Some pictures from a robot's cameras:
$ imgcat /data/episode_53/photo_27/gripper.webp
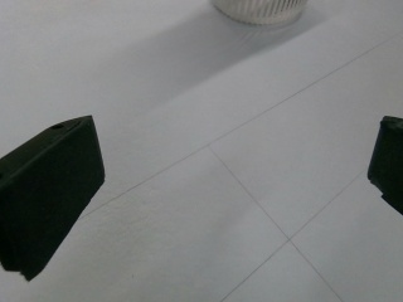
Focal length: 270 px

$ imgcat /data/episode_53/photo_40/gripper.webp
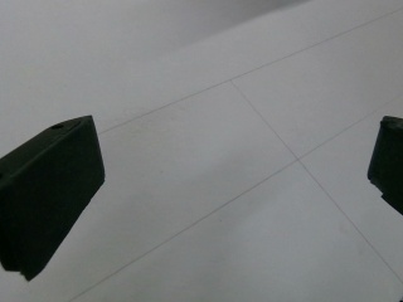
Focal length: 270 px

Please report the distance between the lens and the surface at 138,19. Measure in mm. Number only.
273
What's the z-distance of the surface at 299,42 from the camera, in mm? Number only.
277
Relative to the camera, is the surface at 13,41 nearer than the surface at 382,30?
yep
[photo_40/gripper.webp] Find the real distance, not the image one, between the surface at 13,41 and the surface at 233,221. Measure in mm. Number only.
241
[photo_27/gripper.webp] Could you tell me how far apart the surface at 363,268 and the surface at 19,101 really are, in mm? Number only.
286
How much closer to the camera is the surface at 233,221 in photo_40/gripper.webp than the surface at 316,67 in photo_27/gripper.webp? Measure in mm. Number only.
104
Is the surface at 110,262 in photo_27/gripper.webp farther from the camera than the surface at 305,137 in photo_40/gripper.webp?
nope
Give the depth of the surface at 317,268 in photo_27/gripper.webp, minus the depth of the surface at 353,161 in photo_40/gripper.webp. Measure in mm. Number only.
-36
